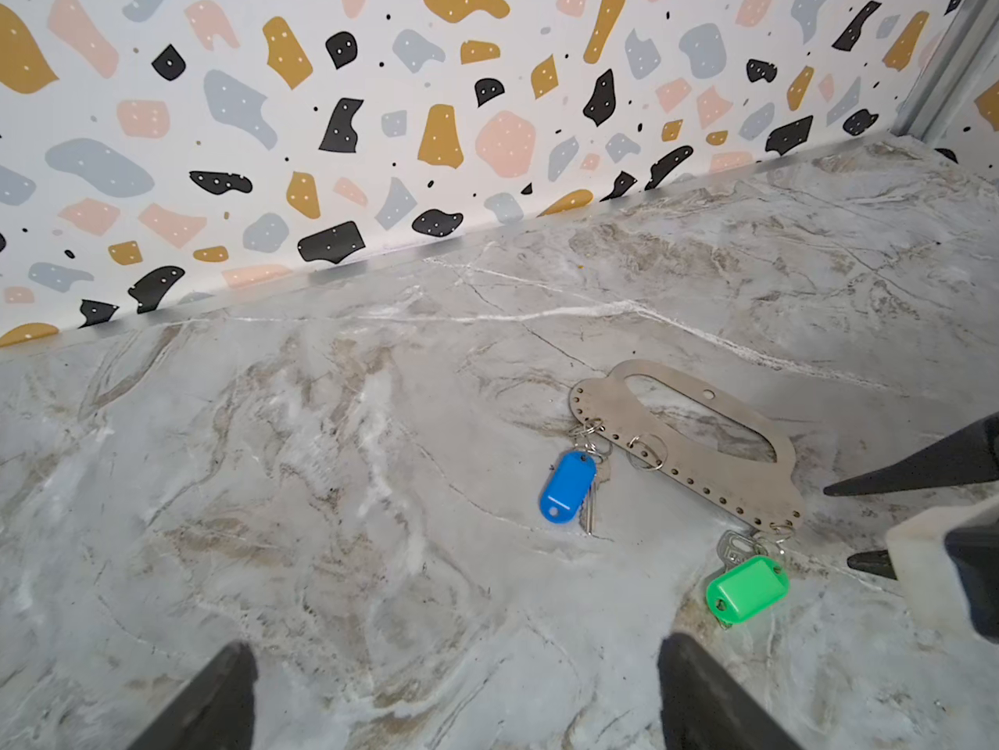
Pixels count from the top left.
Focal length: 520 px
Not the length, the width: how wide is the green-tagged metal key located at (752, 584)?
42 millimetres
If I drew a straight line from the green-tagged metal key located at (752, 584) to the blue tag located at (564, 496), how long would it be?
105 millimetres
